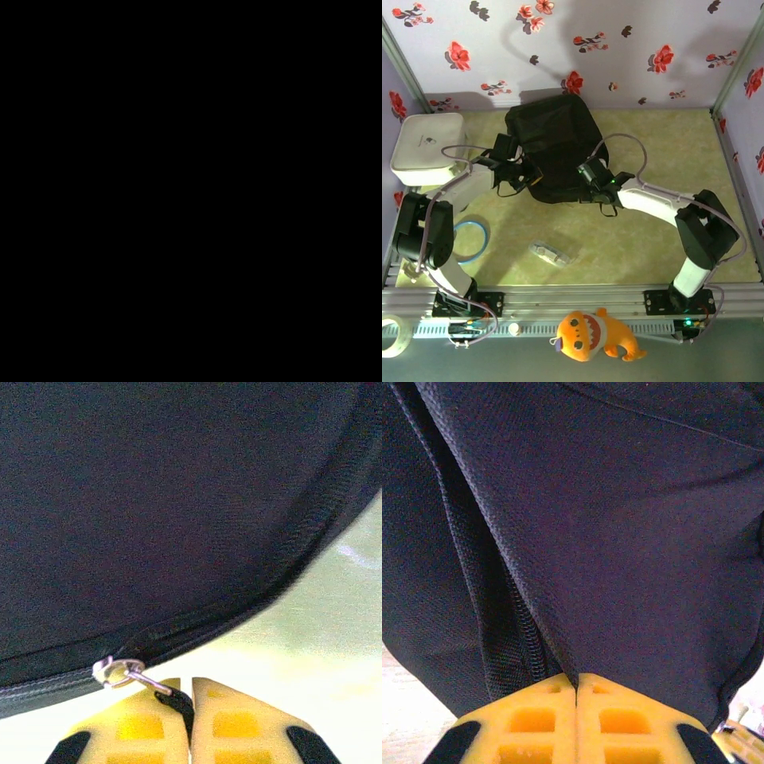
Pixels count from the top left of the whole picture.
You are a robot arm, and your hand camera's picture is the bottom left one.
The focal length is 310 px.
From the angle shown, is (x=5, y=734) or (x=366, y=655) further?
(x=5, y=734)

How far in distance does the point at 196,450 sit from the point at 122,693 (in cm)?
13.3

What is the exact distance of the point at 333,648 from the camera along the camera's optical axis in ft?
0.494

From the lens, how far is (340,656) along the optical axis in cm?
15.0

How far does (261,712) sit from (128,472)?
0.430 ft

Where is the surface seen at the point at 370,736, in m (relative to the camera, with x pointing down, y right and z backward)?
(0.076, 0.083, -0.144)

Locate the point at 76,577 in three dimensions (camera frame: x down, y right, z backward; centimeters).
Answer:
(0.2, -6.0, -16.0)

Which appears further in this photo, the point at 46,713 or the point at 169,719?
the point at 46,713

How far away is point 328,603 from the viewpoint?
153mm

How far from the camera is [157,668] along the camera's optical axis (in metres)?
0.163

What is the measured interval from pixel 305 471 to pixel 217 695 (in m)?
0.120

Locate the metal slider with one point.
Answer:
[116, 671]

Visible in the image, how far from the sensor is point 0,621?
16.1cm

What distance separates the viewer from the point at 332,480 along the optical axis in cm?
14.9

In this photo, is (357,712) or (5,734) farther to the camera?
(5,734)

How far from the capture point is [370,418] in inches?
5.97

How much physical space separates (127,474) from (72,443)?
0.034 metres

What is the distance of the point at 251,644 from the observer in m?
0.157
